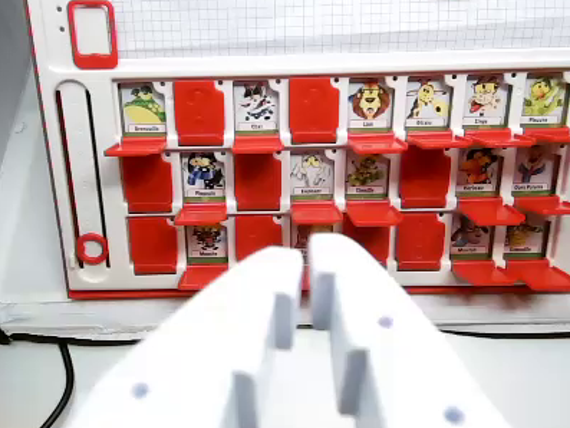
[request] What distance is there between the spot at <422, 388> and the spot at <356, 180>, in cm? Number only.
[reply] 23.7
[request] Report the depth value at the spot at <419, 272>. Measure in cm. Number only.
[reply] 30.8
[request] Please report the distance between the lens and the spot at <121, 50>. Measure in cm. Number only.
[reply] 26.1
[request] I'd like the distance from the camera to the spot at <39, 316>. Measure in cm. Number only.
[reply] 30.3
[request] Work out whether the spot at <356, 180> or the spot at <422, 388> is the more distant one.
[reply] spot at <356, 180>
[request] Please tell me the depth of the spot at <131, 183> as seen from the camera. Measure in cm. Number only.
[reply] 28.2
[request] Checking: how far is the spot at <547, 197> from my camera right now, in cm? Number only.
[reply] 29.9
